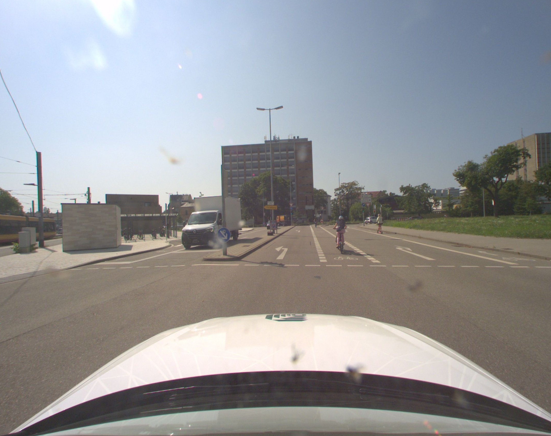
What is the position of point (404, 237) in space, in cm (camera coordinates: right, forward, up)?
(972, 1842, -148)

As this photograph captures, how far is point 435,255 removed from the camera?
9.84 m

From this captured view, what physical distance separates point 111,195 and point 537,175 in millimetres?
116322

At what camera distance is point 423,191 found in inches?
3051

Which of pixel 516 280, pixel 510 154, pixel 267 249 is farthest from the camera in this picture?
pixel 510 154

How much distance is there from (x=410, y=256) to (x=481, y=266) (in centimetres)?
246

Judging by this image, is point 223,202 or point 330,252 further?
point 223,202

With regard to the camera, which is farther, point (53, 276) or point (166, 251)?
point (166, 251)

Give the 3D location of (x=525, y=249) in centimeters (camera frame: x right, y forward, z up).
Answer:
(1045, 1009, -130)

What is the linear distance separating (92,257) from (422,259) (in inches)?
562

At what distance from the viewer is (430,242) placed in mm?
14773

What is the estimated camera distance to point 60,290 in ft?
20.3

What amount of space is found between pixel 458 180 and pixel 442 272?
43114mm

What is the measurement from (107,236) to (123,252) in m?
3.70

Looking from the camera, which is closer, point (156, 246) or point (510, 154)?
point (156, 246)

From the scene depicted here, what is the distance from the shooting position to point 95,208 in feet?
52.5

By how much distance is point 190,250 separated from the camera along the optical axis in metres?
14.1

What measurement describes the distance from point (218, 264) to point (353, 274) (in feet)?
14.8

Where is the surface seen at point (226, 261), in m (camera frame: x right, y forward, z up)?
(-1.85, 9.47, -1.62)

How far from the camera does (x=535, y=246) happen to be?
1062 centimetres

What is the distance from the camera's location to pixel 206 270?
7658 mm

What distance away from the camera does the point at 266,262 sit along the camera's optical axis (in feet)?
29.6

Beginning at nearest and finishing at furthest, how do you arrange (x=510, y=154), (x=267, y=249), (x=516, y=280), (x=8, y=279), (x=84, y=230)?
(x=516, y=280), (x=8, y=279), (x=267, y=249), (x=84, y=230), (x=510, y=154)
